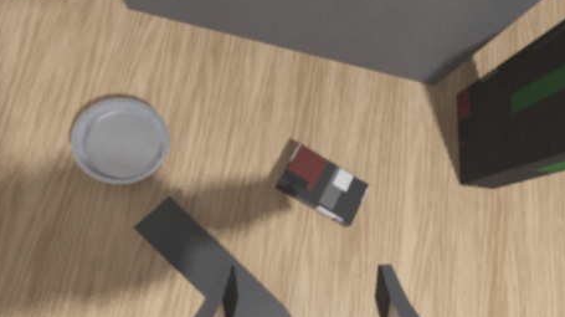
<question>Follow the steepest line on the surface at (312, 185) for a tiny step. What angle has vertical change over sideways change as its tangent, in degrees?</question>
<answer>0</answer>
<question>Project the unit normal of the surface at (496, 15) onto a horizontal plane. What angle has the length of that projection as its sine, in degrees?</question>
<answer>90</answer>
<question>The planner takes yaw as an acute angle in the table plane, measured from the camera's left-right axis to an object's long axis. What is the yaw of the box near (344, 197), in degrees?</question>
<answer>28</answer>
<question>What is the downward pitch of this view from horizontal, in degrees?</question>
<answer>71</answer>
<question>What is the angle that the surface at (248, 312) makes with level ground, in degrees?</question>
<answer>0</answer>
